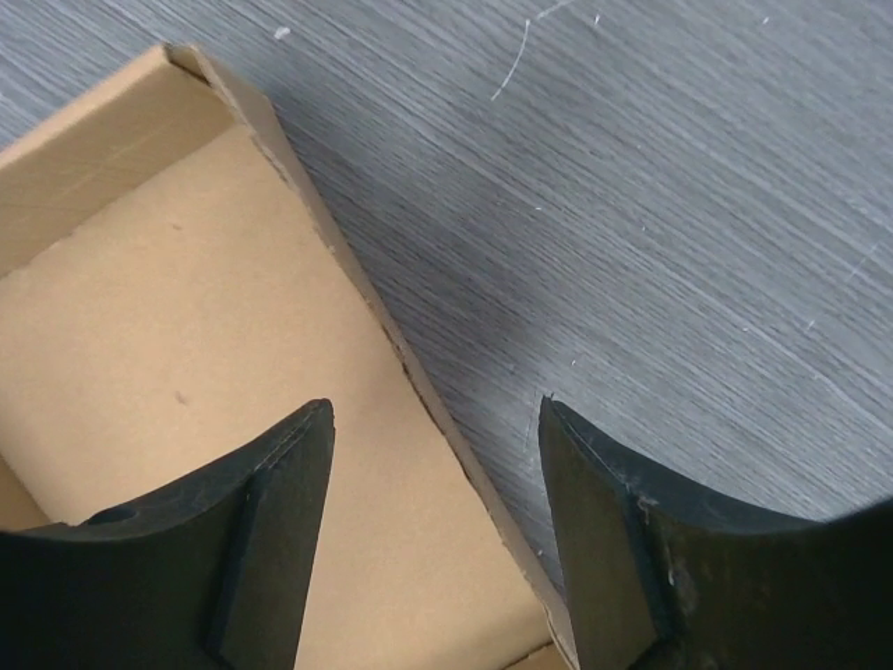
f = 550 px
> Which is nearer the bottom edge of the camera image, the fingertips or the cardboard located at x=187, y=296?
The fingertips
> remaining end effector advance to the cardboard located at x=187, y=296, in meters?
Approx. 0.070 m
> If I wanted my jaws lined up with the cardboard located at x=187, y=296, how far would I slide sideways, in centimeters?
Left 9.8 cm
